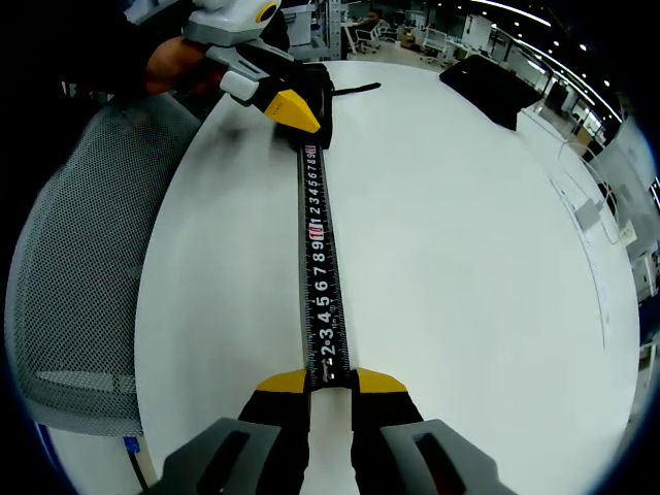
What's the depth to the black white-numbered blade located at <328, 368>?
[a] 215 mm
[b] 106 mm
b
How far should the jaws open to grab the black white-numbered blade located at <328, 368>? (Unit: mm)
21 mm
